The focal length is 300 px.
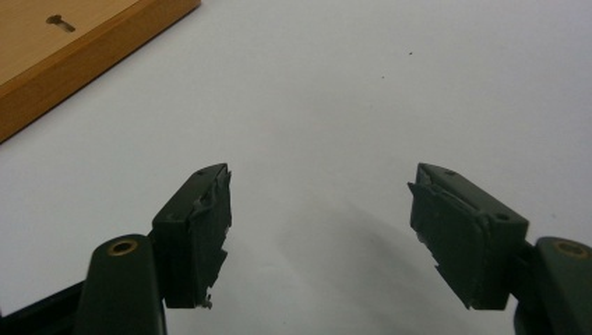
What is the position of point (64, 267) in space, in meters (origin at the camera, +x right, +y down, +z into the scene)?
(-0.100, 0.044, 0.131)

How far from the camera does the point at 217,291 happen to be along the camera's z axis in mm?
121

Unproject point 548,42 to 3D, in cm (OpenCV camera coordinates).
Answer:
(15.3, -7.6, 18.3)

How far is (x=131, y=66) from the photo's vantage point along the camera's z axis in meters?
0.195

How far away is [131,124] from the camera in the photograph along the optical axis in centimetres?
17.0

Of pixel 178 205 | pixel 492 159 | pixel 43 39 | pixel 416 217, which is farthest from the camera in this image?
pixel 43 39

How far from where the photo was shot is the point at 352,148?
0.498 ft

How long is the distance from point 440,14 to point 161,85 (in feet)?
0.613

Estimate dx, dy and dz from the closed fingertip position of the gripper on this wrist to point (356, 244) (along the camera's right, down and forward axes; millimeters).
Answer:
(17, 26, 15)

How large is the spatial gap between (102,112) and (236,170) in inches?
3.71

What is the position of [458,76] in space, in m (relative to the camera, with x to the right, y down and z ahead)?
(0.093, -0.052, 0.173)

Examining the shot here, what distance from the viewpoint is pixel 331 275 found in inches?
4.79

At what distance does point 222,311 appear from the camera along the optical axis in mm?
117

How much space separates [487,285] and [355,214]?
0.068 metres

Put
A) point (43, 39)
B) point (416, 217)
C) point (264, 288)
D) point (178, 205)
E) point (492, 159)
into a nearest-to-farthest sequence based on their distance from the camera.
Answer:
point (178, 205), point (416, 217), point (264, 288), point (492, 159), point (43, 39)

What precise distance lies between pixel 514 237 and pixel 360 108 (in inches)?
4.36

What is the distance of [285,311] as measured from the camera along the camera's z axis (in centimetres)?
11.6

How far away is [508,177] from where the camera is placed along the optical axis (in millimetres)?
139

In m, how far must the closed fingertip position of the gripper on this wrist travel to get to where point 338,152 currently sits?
0.043

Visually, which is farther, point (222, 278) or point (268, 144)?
point (268, 144)

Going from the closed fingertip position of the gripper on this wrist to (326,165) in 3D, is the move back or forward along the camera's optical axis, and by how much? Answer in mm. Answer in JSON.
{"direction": "forward", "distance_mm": 35}

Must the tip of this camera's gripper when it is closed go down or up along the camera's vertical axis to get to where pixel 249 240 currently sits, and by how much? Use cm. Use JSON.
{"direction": "down", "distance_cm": 2.5}

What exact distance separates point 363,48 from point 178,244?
16.8 centimetres

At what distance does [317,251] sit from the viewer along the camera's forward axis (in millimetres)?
127

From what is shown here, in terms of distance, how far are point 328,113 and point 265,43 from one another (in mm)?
72

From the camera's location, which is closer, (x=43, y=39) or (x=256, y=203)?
(x=256, y=203)

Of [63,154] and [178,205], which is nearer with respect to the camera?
[178,205]
